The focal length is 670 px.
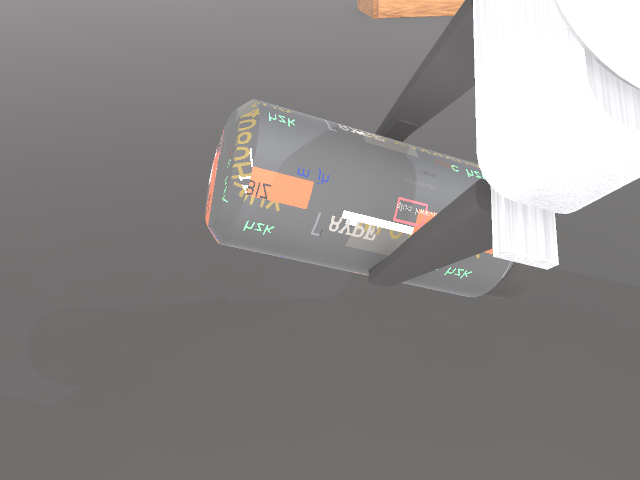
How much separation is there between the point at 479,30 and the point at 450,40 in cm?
3.6

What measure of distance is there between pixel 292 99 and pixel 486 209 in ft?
2.193

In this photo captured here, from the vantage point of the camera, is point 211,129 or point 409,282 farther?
point 211,129

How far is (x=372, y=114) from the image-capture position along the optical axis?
77.3 cm

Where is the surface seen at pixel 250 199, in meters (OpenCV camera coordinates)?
(-0.026, -0.015, 0.252)

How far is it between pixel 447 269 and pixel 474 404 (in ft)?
0.238

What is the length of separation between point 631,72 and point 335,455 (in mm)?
196

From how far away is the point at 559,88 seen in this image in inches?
6.50

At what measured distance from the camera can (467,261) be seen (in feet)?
0.938

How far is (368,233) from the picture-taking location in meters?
0.269

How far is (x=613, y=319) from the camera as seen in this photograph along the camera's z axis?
379 mm

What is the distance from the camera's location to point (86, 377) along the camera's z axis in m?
0.338

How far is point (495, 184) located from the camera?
191 mm

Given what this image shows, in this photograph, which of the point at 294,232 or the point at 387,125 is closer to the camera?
the point at 294,232

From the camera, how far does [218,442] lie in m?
0.295

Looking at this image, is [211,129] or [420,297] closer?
[420,297]

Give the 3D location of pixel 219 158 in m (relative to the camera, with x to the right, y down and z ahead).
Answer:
(-0.043, -0.035, 0.286)
